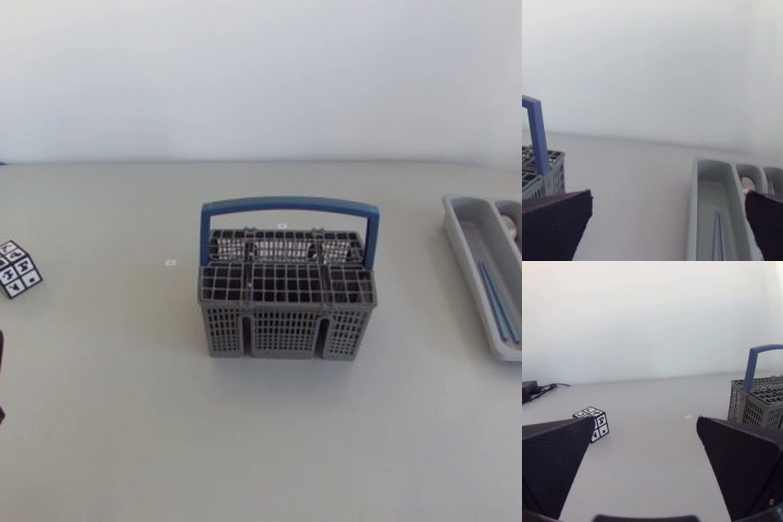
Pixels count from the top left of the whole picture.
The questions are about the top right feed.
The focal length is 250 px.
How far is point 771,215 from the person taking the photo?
0.251 feet

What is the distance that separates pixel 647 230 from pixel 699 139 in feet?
1.60

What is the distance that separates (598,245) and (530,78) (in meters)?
0.68

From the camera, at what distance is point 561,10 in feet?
2.39

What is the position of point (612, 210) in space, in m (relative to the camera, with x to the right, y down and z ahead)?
(-0.072, 0.142, 0.424)

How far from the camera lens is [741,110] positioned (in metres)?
0.78

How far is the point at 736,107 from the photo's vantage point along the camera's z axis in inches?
30.75

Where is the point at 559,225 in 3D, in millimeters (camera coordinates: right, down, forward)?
(-32, 31, 75)

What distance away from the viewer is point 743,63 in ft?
2.43

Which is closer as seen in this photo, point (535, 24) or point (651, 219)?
point (651, 219)

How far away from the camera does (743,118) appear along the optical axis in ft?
2.59

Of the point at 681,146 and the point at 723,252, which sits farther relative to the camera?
the point at 681,146

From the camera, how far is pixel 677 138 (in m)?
0.82

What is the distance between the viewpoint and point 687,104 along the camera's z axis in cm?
78.7

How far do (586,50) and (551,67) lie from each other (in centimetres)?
13.9

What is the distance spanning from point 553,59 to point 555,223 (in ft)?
2.65

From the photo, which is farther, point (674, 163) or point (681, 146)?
point (681, 146)

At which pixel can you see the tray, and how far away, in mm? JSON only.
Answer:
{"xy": [704, 185], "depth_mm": 539}
